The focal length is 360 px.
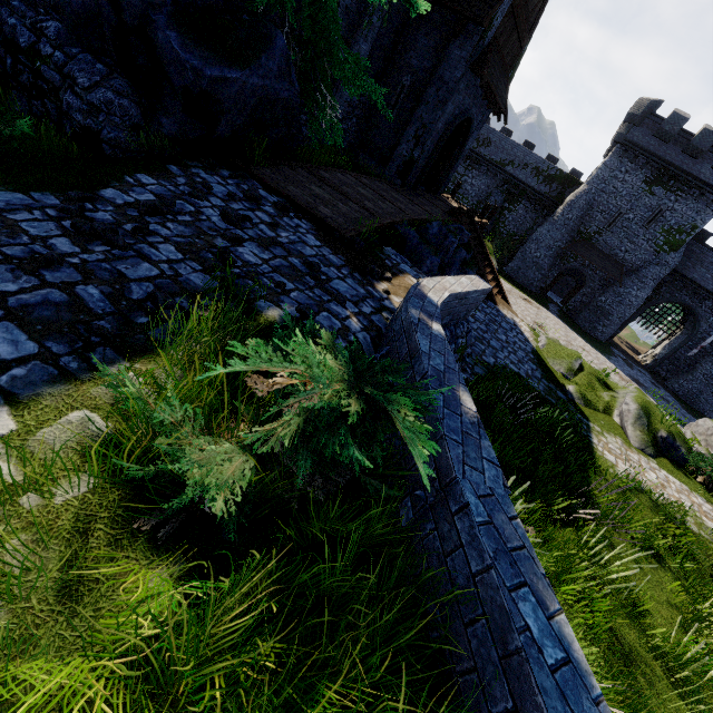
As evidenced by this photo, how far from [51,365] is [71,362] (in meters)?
0.11

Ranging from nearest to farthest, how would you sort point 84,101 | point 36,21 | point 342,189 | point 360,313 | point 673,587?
point 360,313, point 84,101, point 36,21, point 673,587, point 342,189

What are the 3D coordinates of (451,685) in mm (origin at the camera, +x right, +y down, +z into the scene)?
(552, 1906, 2064)

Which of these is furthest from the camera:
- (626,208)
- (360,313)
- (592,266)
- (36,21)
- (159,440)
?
(592,266)

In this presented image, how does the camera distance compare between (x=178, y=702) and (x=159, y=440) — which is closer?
(x=178, y=702)

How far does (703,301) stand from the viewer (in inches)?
1335

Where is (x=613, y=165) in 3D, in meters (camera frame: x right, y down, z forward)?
(22.77, -16.94, 31.61)

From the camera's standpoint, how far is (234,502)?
2.12 meters

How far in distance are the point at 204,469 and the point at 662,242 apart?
42.2 metres

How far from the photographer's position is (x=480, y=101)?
54.9 feet

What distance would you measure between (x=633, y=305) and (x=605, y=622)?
3684 cm

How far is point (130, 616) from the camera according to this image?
154 centimetres

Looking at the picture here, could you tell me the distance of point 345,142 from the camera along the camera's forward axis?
15227mm

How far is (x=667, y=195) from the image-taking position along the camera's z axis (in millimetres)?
30547

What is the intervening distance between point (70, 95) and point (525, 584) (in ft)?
29.2

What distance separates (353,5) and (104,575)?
1579cm

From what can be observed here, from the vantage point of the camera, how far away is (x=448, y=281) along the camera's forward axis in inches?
238

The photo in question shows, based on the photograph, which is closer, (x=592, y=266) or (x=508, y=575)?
(x=508, y=575)

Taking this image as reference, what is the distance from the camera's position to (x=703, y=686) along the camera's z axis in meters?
5.21

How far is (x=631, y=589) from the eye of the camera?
6.43 m

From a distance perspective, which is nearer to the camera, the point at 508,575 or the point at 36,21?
the point at 508,575

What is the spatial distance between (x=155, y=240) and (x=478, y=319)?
12190 millimetres

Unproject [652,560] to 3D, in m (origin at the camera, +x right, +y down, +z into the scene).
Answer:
(6.24, 4.31, 7.52)
